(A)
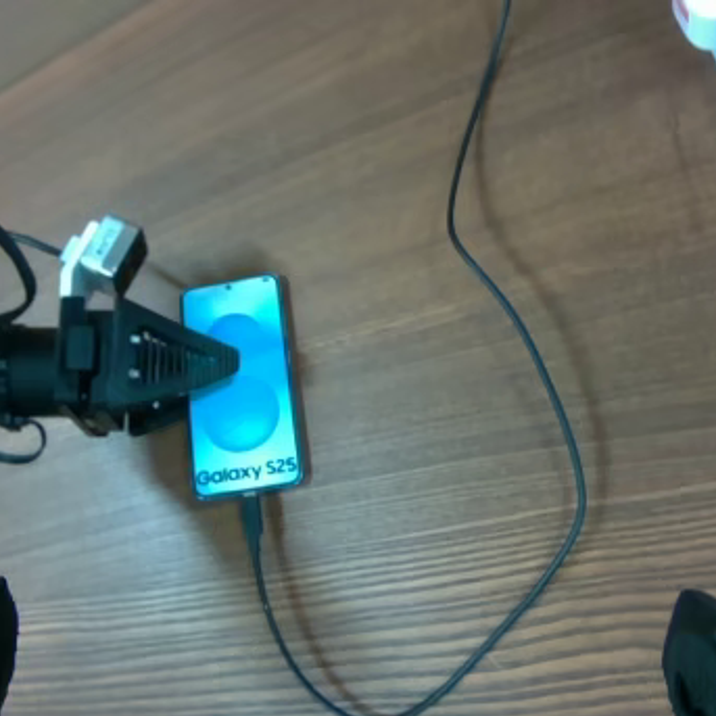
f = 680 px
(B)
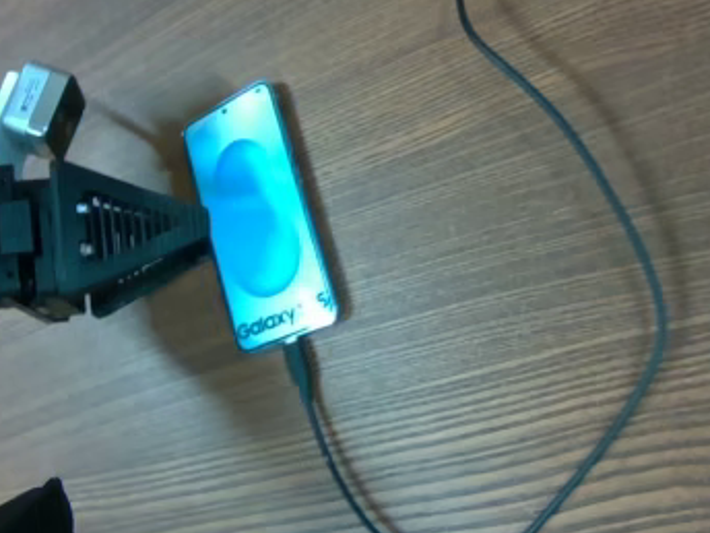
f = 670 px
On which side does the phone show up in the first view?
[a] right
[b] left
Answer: b
